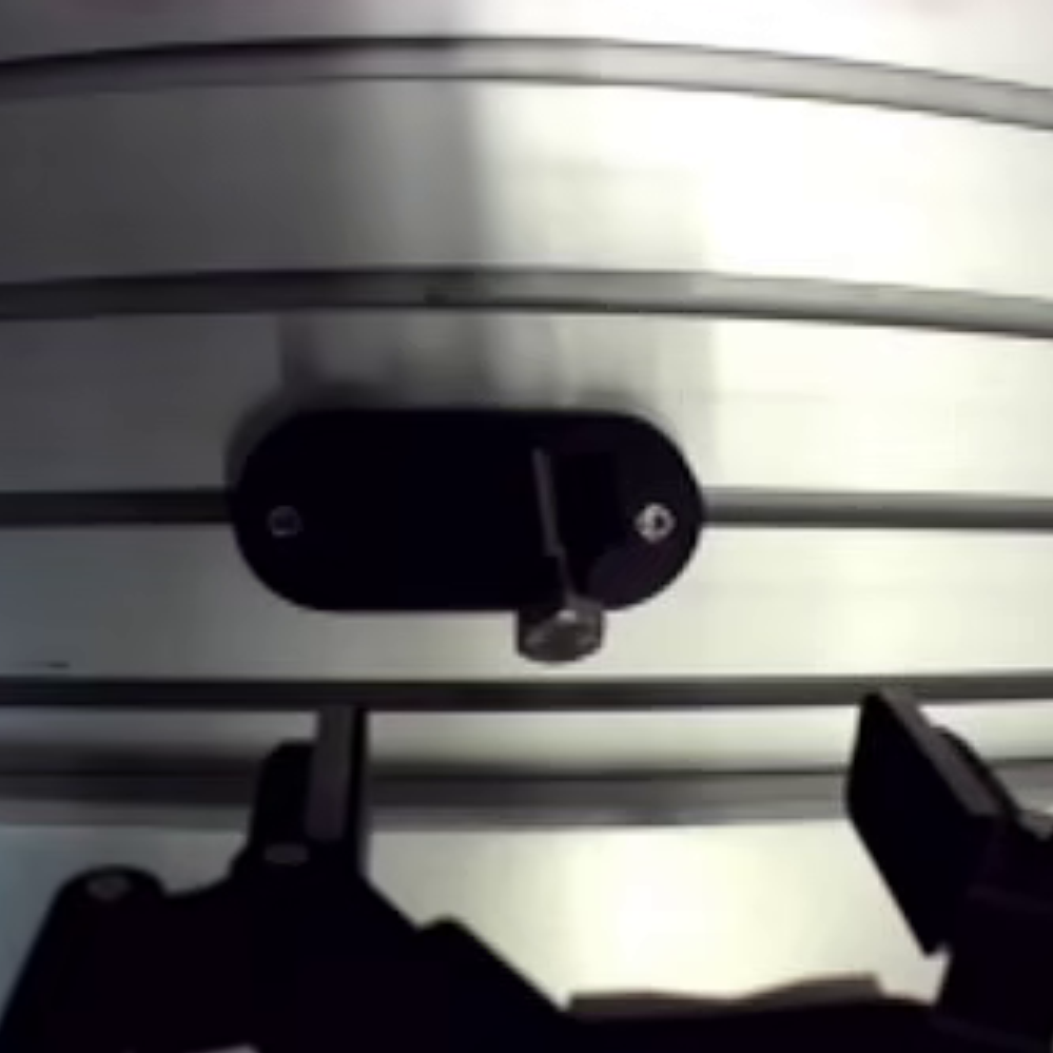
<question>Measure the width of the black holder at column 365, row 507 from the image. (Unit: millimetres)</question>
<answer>45</answer>
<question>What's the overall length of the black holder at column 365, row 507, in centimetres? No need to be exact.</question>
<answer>10</answer>
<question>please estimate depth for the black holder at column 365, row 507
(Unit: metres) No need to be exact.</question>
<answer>0.26</answer>
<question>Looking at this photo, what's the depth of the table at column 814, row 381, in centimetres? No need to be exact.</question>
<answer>26</answer>
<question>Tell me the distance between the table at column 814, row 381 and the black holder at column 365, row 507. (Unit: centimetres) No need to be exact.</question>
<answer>11</answer>
